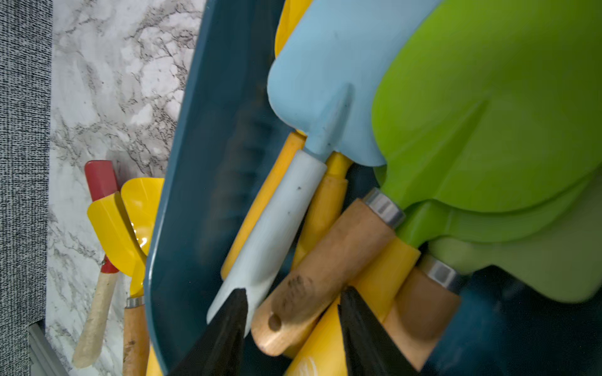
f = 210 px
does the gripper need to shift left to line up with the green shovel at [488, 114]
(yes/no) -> no
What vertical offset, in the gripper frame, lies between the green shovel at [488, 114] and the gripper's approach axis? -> 7.4 cm up
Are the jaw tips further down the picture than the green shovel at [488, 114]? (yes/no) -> yes
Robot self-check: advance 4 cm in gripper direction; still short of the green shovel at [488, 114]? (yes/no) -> no
